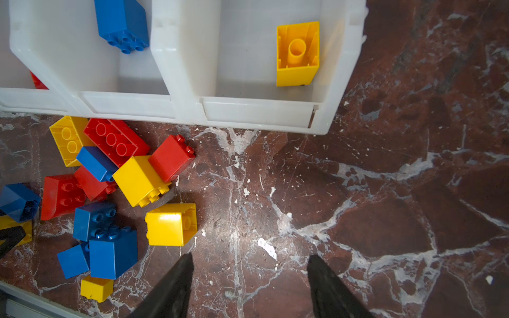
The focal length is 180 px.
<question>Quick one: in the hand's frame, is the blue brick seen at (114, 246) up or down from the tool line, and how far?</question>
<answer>3.0 inches down.</answer>
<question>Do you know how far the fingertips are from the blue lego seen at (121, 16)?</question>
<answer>8.9 inches.</answer>
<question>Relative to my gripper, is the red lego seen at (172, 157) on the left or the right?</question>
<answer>Left.</answer>
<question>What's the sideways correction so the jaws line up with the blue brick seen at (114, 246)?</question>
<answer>5.6 inches left.</answer>
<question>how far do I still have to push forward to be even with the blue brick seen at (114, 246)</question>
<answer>2.8 inches.</answer>
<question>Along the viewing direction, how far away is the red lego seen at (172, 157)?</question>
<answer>7.5 inches.</answer>
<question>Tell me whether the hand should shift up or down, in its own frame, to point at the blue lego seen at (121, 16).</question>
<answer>Up.</answer>
